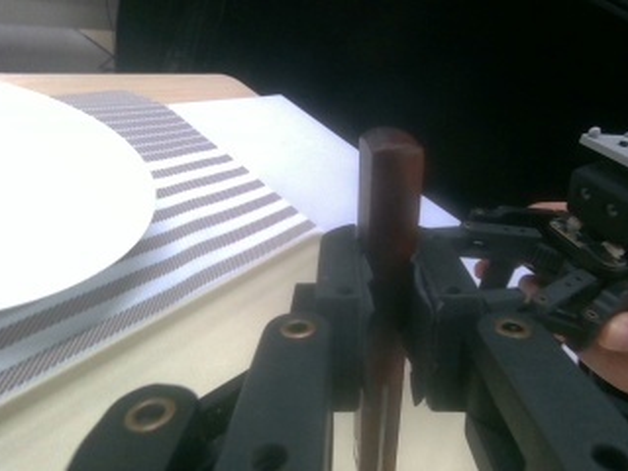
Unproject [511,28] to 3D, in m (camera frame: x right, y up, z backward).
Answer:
(0.351, 0.368, -0.730)

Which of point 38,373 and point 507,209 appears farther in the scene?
point 507,209

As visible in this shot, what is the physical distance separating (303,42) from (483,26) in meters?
0.402

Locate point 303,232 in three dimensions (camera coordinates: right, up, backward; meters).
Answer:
(-0.009, 0.003, -0.389)

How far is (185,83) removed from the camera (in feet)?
1.874

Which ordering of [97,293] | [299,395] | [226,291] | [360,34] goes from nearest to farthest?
[299,395]
[97,293]
[226,291]
[360,34]

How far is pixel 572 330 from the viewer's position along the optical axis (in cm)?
19.2

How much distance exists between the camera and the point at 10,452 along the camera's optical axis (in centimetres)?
18.3

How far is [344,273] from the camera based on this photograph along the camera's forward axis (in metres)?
0.082

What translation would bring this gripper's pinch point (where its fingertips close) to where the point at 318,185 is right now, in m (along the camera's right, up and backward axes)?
(-0.011, 0.061, -0.354)

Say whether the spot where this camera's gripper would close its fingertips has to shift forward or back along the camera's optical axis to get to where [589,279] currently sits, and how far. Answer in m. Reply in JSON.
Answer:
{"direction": "forward", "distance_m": 0.099}

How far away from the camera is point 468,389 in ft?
0.240

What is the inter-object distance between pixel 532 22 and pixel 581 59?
10.6cm

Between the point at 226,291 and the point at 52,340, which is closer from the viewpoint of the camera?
the point at 52,340

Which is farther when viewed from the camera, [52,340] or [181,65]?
[181,65]

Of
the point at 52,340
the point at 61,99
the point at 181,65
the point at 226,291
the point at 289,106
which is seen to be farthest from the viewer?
the point at 181,65

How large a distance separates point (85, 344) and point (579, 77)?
0.810 metres

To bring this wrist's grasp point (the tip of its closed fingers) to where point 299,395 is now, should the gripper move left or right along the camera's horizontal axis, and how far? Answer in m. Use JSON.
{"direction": "left", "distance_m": 0.019}

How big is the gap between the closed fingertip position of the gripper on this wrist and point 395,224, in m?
0.027

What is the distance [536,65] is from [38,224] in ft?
2.562

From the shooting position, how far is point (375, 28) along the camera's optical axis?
2.837ft

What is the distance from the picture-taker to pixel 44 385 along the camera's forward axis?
0.198 meters

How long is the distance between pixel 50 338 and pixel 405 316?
0.699 feet

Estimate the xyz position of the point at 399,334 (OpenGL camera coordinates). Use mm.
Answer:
(19, -22, -92)

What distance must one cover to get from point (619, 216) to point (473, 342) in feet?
0.660

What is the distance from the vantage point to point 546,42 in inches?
27.86

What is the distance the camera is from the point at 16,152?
0.997ft
